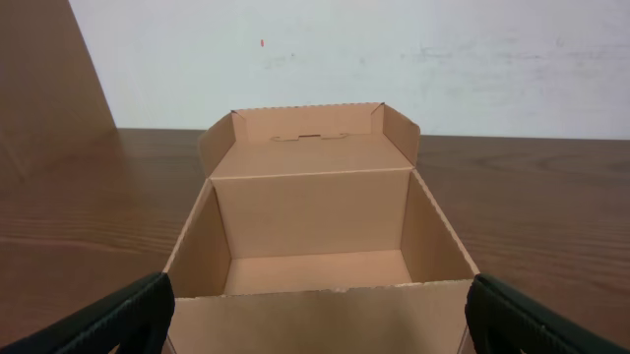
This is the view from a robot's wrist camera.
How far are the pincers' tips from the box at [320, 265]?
24.1 centimeters
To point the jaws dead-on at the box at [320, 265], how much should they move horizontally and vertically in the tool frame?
0.3 centimeters to the right, then 15.5 centimeters down
